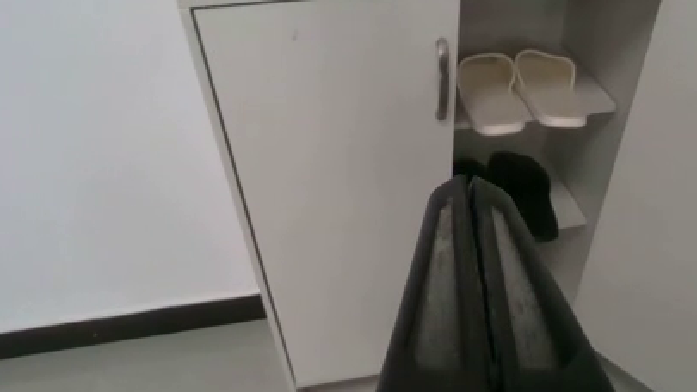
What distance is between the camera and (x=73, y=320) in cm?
129.2

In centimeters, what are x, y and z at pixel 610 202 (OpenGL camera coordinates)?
(40.9, -0.9, -84.3)

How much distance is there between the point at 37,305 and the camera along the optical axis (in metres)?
1.255

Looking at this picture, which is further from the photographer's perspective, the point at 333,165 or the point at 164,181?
the point at 164,181

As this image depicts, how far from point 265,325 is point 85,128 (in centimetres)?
57.8

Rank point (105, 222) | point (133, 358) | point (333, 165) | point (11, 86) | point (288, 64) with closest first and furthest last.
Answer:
point (288, 64) → point (333, 165) → point (11, 86) → point (105, 222) → point (133, 358)

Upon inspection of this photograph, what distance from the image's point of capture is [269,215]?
0.757 meters

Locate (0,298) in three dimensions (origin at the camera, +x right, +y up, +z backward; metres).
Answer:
(-0.699, -0.210, -1.229)

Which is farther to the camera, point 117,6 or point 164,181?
point 164,181

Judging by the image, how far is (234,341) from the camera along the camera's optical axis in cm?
130.5

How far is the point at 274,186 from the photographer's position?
0.728 m

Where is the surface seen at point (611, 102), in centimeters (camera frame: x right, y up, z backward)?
(40.2, 14.5, -82.8)

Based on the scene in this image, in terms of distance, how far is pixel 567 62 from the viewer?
2.758 feet

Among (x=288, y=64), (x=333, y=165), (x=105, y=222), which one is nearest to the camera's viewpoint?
(x=288, y=64)

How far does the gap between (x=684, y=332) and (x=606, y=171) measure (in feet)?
0.946

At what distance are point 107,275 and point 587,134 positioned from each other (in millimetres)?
984

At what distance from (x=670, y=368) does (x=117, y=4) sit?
105.3cm

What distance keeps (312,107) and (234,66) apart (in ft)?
0.315

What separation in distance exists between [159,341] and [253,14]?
3.130 feet

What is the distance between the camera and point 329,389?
45.28 inches

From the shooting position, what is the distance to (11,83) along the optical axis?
0.954 meters

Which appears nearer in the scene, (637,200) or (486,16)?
(637,200)

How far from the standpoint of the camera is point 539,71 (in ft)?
2.807
